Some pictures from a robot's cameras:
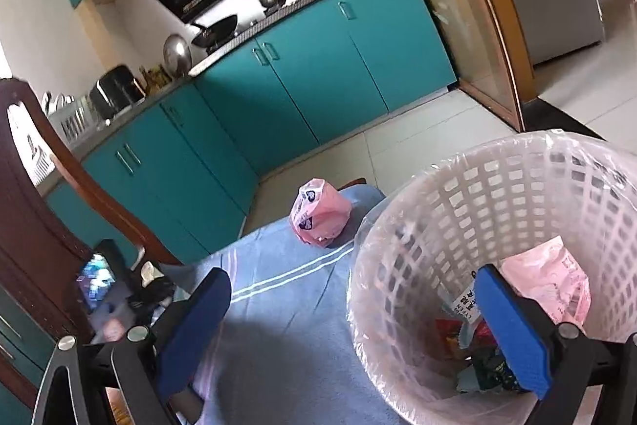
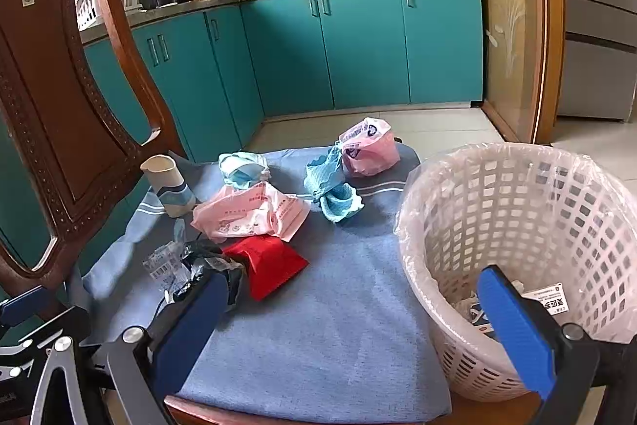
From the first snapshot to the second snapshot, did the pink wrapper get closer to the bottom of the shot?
no
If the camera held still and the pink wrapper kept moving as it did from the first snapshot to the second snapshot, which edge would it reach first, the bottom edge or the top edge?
the top edge
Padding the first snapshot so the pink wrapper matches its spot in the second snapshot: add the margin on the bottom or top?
bottom
